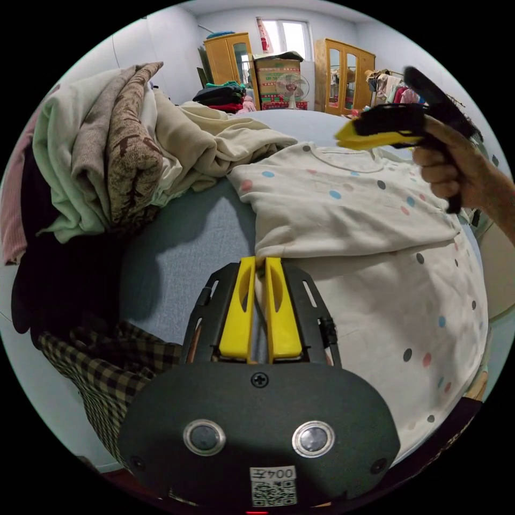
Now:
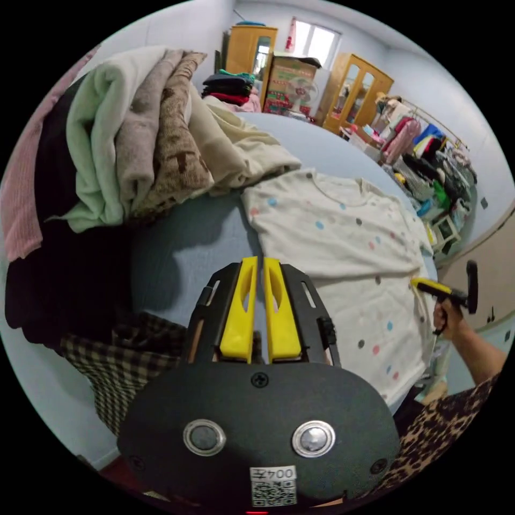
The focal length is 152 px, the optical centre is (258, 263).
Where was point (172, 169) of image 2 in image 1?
[115, 156]
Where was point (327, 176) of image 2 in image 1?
[329, 148]
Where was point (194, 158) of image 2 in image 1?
[137, 139]
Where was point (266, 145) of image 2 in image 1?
[253, 130]
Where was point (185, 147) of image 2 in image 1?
[128, 133]
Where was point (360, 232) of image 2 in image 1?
[387, 197]
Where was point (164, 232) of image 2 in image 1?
[151, 236]
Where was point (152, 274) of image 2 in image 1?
[136, 281]
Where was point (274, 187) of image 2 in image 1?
[267, 165]
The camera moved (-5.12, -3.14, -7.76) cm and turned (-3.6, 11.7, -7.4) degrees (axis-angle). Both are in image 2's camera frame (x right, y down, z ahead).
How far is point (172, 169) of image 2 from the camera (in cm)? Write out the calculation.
In image 1: (115, 156)
Lens distortion: too large to triangulate
Depth by eye ≈ 12.6 cm
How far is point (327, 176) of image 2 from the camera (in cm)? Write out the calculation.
In image 1: (329, 148)
Lens distortion: too large to triangulate
Depth by eye ≈ 40.1 cm
